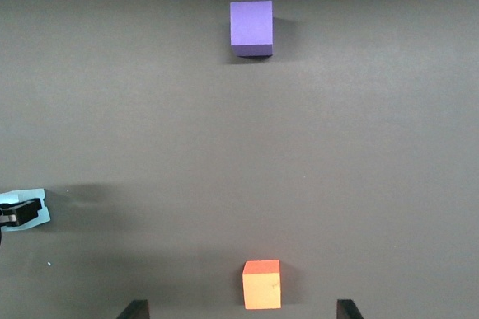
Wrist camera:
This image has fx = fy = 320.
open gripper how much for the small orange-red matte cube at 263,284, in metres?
0.063 metres or so.
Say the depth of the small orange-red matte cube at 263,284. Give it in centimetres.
Looks like 53.0 centimetres.
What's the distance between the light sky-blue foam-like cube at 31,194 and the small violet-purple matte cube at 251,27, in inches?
The distance is about 18.7 inches.
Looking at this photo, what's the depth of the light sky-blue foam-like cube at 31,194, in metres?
0.564 metres, roughly.
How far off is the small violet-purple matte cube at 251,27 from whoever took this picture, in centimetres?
Somewhere near 46.6 centimetres.
